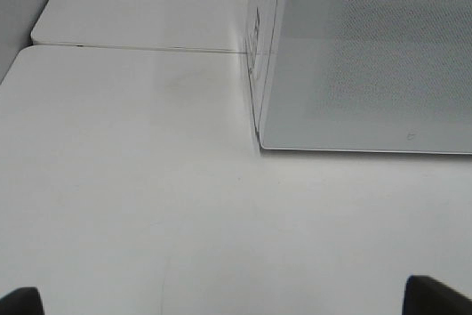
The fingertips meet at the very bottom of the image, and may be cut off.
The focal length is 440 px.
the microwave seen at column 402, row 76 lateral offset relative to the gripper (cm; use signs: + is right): 19
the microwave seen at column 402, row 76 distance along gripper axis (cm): 36
